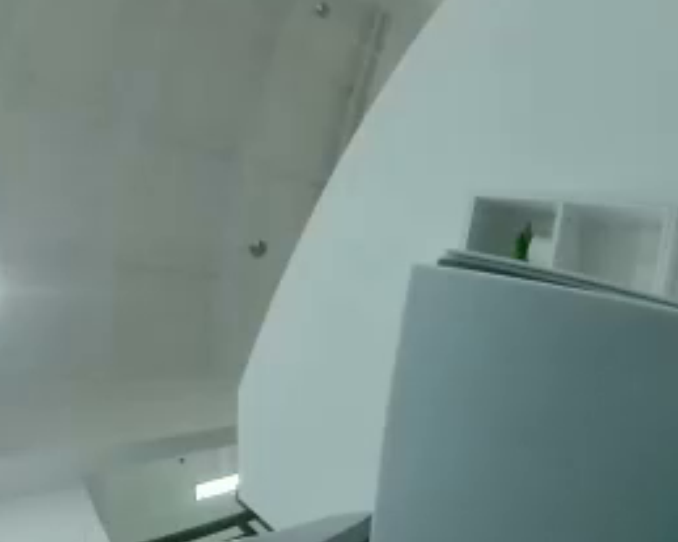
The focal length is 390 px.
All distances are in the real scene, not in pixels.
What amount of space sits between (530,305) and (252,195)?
164.04 inches

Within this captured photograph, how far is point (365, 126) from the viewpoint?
2089 millimetres

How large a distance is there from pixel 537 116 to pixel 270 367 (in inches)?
77.29

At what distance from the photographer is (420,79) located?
1833 millimetres

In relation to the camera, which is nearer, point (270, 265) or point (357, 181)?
point (357, 181)

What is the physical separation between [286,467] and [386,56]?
13.239 ft

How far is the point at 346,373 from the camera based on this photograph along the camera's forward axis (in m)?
1.883

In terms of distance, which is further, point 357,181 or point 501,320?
point 357,181

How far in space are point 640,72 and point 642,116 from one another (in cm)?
17.8

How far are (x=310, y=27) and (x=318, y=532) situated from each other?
15.378 ft

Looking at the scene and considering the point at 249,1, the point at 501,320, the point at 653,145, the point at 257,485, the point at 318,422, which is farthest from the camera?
the point at 249,1

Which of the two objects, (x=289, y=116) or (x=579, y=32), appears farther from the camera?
(x=289, y=116)

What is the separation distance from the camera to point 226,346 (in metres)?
4.107

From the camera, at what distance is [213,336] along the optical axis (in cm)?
402.0

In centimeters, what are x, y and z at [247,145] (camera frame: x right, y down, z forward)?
(-88.5, -114.7, 395.3)

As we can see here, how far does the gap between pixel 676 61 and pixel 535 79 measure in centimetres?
53.2

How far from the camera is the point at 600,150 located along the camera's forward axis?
106.3 cm

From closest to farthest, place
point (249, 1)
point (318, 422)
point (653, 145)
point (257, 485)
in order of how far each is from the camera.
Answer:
point (653, 145) < point (318, 422) < point (257, 485) < point (249, 1)

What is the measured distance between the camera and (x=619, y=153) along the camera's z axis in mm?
1009

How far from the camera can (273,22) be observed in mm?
3809

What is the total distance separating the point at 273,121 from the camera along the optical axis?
4052 mm

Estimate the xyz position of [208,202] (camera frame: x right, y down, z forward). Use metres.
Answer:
(-1.174, -0.597, 3.829)

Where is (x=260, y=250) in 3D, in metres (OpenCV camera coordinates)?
(-0.767, -0.205, 4.202)
